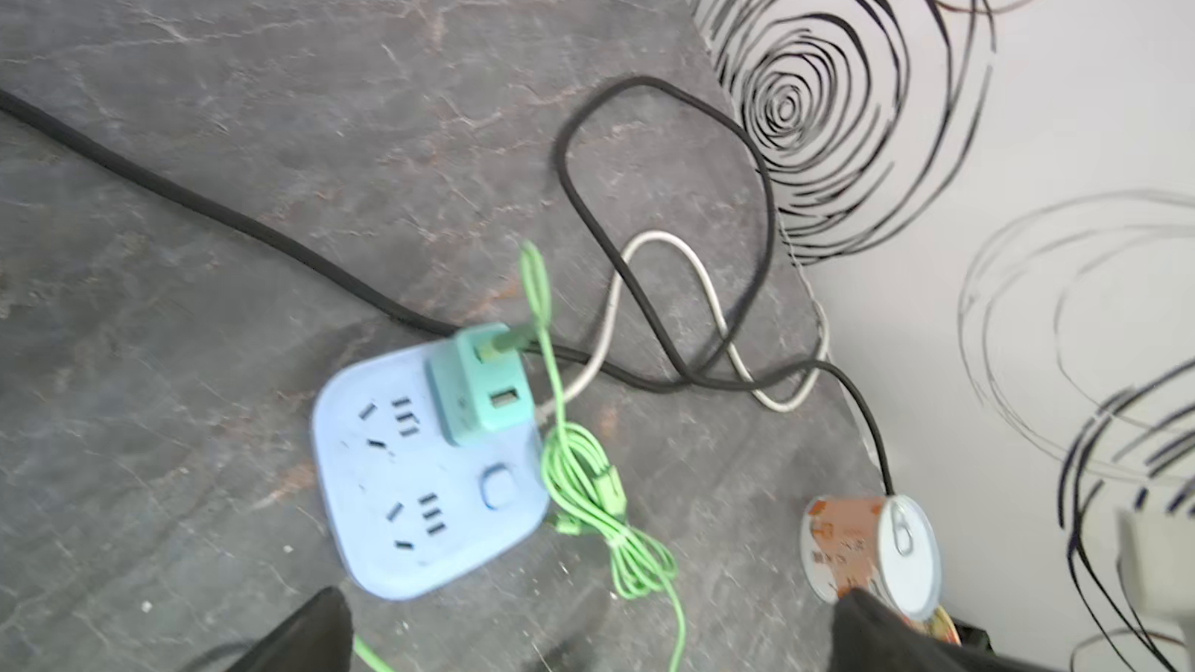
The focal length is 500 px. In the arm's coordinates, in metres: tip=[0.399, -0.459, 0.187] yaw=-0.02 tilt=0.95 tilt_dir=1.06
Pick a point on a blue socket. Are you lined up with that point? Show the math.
Blue socket: at (410, 518)
Spot straight below the gripper: (405, 550)
Offset right in the image ≈ 0.000 m
Offset up in the image ≈ 0.012 m
Image right, in the arm's axes = (cos(yaw), sin(yaw)) = (cos(-0.02), sin(-0.02)) = (1.000, -0.020)
Image up, in the arm's axes = (-sin(yaw), cos(yaw)) = (0.020, 1.000)
Move = offset right × image right + offset up × image up = 0.000 × (1.000, -0.020) + 0.012 × (0.020, 1.000) = (0.000, 0.012) m
Target = tip + move = (0.399, -0.459) + (0.000, 0.012) = (0.399, -0.447) m
Distance to move = √(0.000² + 0.012²) = 0.012 m
Lined up (within 0.02 m)? 0.012 < 0.02, so yes
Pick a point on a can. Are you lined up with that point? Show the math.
Can: at (868, 558)
Spot straight below the gripper: (405, 550)
Offset right in the image ≈ 0.297 m
Offset up in the image ≈ -0.016 m
Image right, in the arm's axes = (cos(yaw), sin(yaw)) = (cos(-0.02), sin(-0.02)) = (1.000, -0.020)
Image up, in the arm's axes = (-sin(yaw), cos(yaw)) = (0.020, 1.000)
Move = offset right × image right + offset up × image up = 0.297 × (1.000, -0.020) + (-0.016) × (0.020, 1.000) = (0.297, -0.022) m
Target = tip + move = (0.399, -0.459) + (0.297, -0.022) = (0.696, -0.481) m
Distance to move = √(0.297² + (-0.022)²) = 0.298 m
Lined up (within 0.02 m)? 0.298 ≥ 0.02, so no
